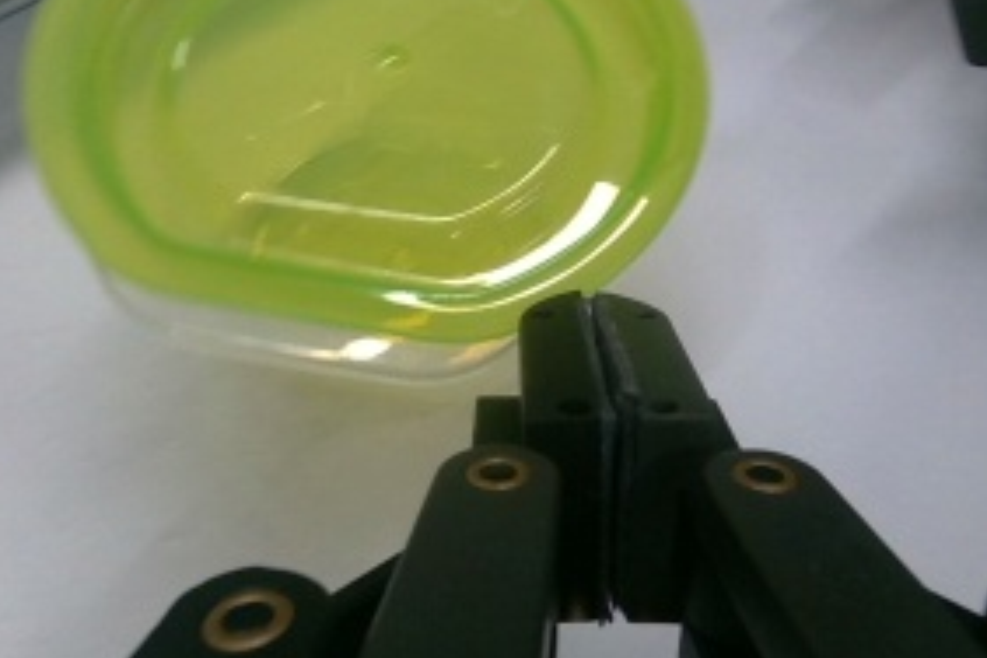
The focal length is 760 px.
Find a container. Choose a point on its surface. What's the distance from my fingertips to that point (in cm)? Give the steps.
Where the fingertips would meet: at (603, 391), depth ~ 11.2 cm
Container: at (372, 131), depth ~ 18.4 cm
Ahead = object depth - fingertip depth = 18.4 - 11.2 = 7.2 cm
Right of the fingertips ~ -4.9 cm
Down from the fingertips ~ -6.2 cm
Total distance = sqrt(ahead**2 + right**2 + down**2) = sqrt(7.2**2 + (-4.9)**2 + (-6.2)**2) = 10.7 cm
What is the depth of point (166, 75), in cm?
18.3
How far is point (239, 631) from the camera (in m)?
0.060
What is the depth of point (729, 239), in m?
0.192
